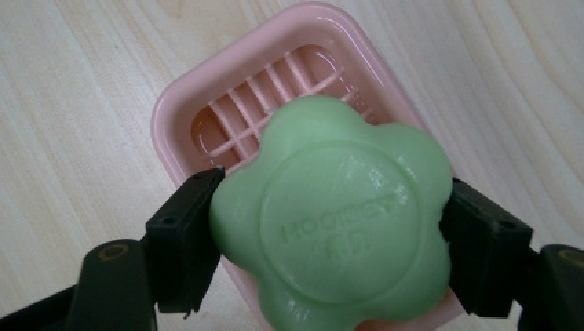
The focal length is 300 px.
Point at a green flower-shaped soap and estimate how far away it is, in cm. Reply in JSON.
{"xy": [327, 211], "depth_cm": 6.7}
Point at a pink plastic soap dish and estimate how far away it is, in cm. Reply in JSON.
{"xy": [307, 55], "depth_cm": 11.2}
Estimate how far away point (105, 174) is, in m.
0.14
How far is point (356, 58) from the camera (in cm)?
10.4
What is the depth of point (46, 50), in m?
0.14
